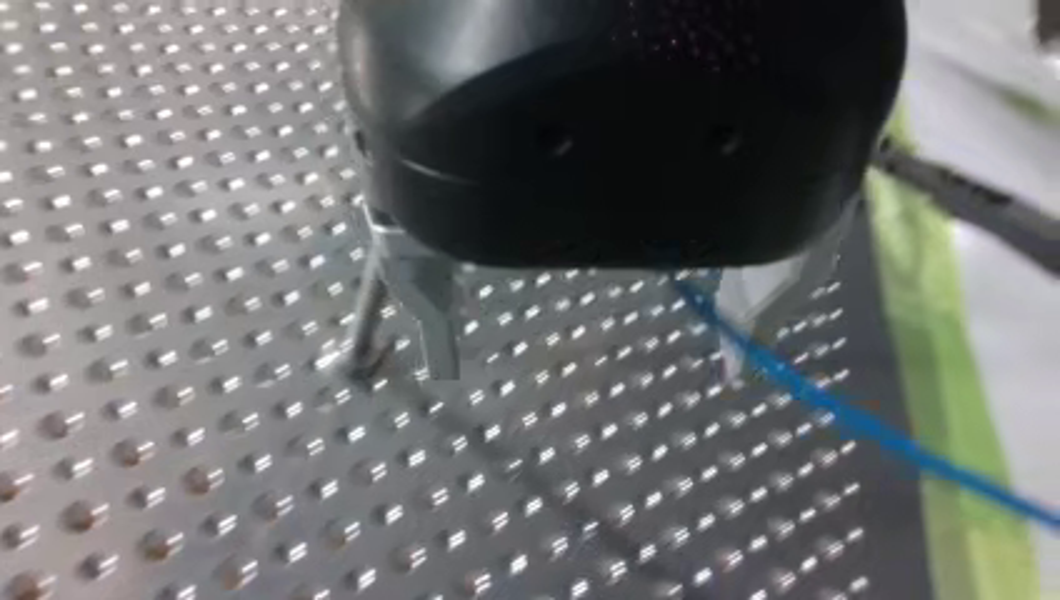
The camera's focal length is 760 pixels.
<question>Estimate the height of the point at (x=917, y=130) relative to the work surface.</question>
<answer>approximately 0.0 cm</answer>
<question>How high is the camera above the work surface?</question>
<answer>approximately 20.4 cm</answer>
